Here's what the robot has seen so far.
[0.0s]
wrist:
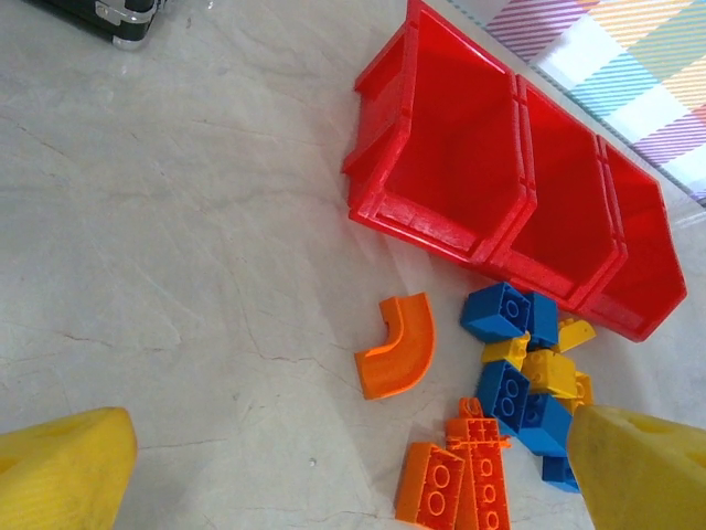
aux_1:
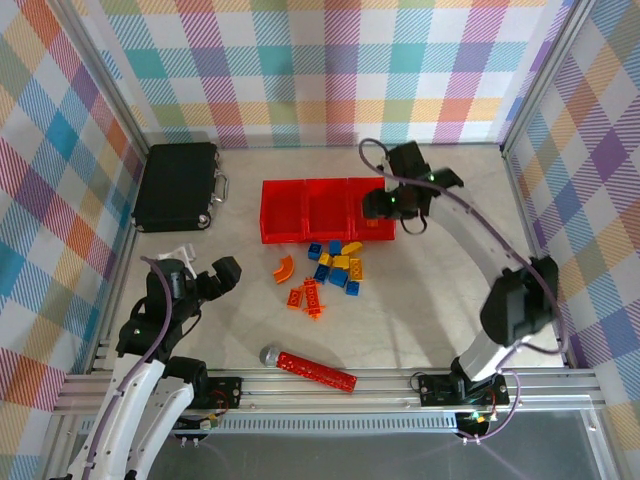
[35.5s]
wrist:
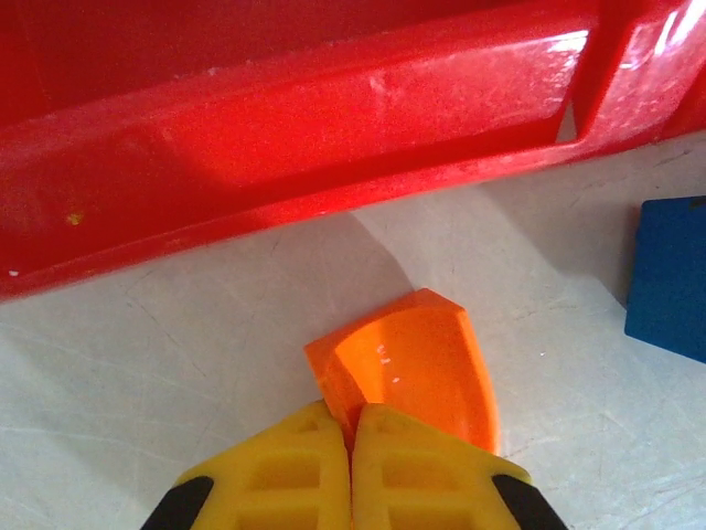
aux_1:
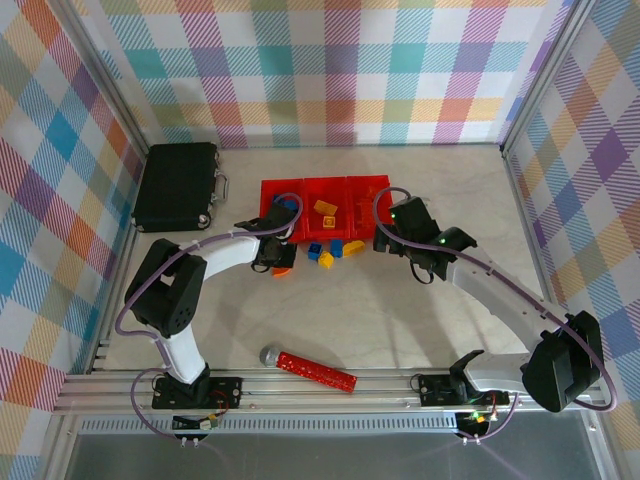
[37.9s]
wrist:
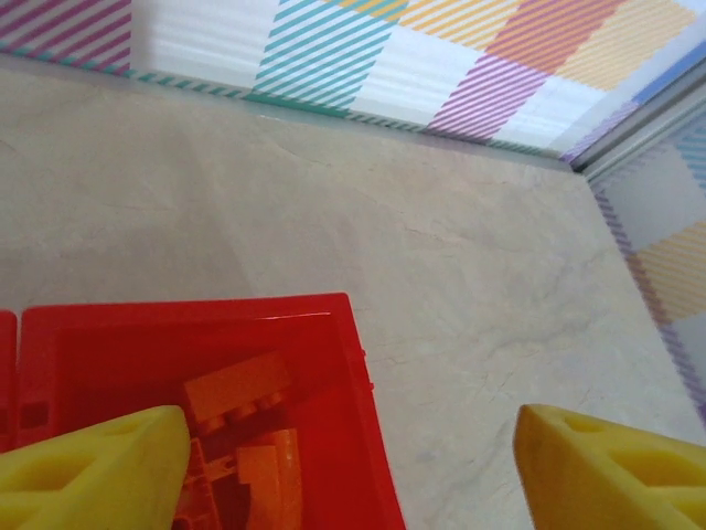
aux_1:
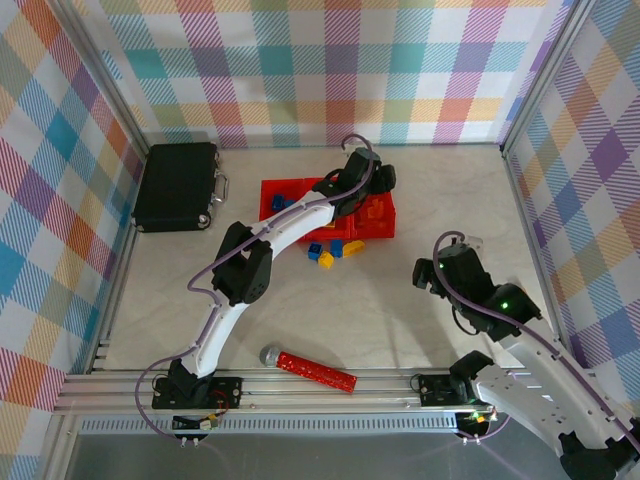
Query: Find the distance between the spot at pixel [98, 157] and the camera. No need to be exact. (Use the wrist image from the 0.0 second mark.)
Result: about 25 cm
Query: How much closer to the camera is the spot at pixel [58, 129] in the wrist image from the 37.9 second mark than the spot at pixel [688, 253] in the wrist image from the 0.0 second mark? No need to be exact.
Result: 43 cm
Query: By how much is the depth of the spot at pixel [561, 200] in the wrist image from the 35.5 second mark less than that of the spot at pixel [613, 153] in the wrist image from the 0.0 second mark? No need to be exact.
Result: 34 cm
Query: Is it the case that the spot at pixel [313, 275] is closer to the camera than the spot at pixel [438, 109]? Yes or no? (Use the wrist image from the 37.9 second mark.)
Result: yes
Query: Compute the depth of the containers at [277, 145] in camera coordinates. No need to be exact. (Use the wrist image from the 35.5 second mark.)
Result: about 6 cm
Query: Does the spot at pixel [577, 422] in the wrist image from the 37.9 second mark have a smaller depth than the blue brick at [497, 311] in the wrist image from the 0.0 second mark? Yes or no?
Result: yes
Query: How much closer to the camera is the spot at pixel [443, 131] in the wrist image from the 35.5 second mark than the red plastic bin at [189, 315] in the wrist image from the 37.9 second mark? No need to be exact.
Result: 10 cm
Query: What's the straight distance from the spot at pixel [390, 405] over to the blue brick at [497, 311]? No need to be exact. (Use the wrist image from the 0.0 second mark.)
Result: about 11 cm
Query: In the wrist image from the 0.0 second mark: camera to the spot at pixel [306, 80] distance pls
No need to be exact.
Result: about 35 cm
